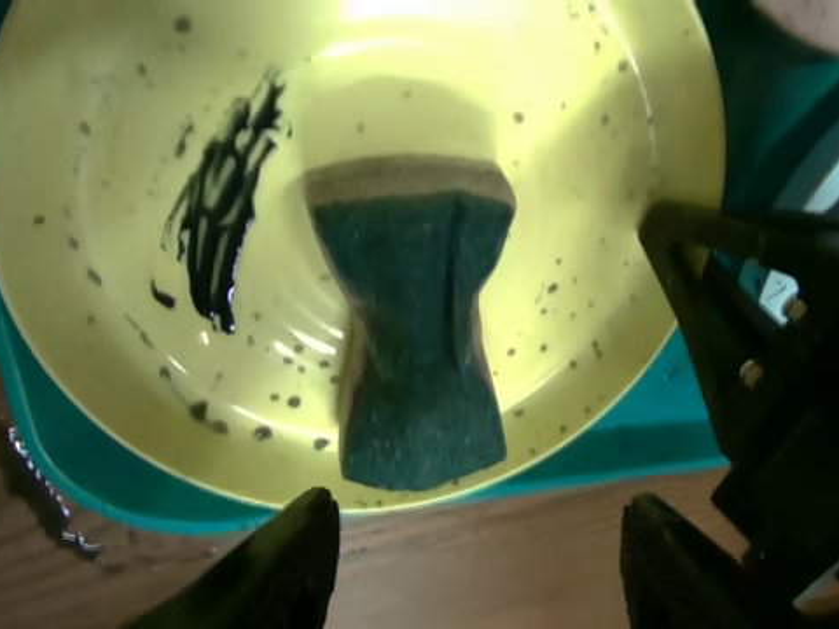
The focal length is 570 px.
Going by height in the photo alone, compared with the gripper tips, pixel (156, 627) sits lower.
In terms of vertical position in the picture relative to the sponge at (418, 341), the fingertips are further down.
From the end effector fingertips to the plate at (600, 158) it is 0.116 meters.
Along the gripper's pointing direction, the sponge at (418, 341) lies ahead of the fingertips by 0.060 meters.
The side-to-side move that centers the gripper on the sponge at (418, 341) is 0.016 meters to the left.
